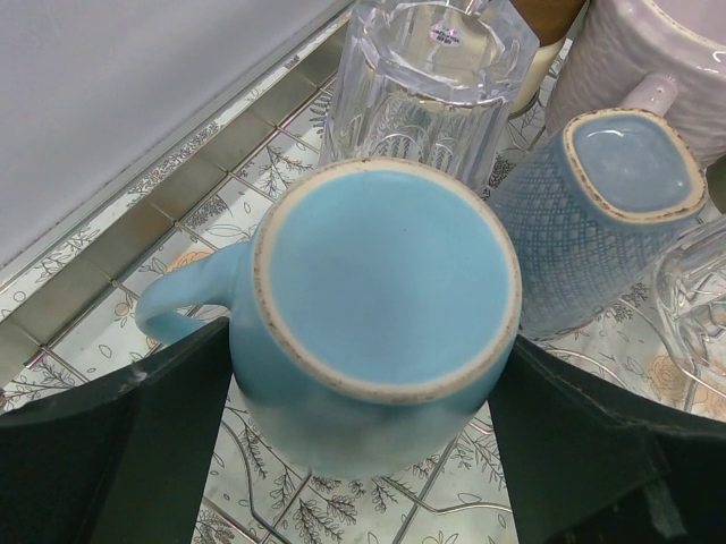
Operator: Someone behind the camera is looking at the light blue mug at (371,294). Which way should they turn their head to see the lilac mug at (651,56), left or right?
Robot: right
Operator: Which edge of the lilac mug at (651,56), left or right as the camera sees it, should a person grab to hold it at the end farthest from the gripper?
Robot: right
Operator: With y growing downward, would a filter keeping objects whose y is smaller than the y of the light blue mug at (371,294) keep the lilac mug at (651,56)?
Robot: yes
Operator: A rope from the camera is just long enough to reach the lilac mug at (651,56). Would it reach the light blue mug at (371,294) too?
Robot: yes
Operator: If a portrait-mode effect kept the foreground crisp and blurred the background, which of the light blue mug at (371,294) or the lilac mug at (651,56) would end up sharper?
Robot: the light blue mug
